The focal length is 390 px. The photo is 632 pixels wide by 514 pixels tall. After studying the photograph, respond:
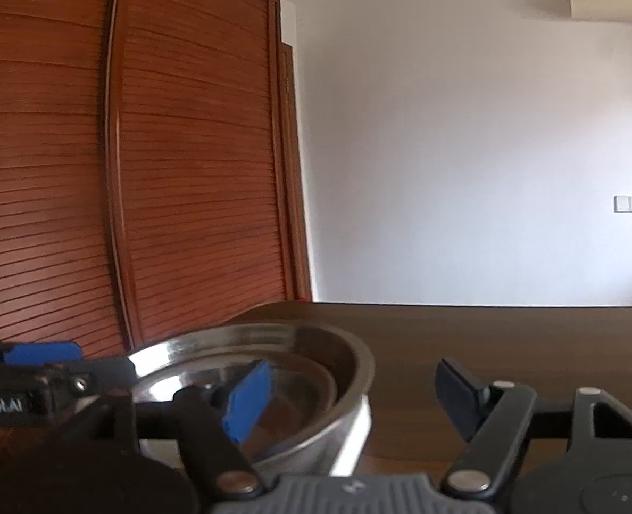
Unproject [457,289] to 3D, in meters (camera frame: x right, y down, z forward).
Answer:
(0.816, 0.186, 2.181)

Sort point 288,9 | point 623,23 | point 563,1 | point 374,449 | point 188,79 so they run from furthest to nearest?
point 288,9 > point 563,1 > point 623,23 > point 188,79 > point 374,449

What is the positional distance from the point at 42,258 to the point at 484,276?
2070mm

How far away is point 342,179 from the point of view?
2.468m

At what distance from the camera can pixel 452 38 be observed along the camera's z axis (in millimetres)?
1927

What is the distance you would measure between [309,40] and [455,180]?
139.6cm

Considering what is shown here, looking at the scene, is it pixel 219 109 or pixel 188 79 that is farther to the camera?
pixel 219 109

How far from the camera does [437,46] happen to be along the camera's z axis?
6.519 feet

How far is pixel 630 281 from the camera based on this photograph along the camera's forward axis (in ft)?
5.266

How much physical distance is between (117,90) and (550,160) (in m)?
1.973

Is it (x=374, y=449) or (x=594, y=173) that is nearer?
(x=374, y=449)

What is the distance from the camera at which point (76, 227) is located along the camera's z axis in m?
0.831

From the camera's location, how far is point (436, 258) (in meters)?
2.223

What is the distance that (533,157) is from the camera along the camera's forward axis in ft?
5.969

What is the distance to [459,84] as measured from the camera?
1966mm

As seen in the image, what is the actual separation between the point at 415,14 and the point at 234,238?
1799mm

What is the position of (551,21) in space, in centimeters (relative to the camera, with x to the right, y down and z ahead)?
(124.7, -133.4, 159.1)
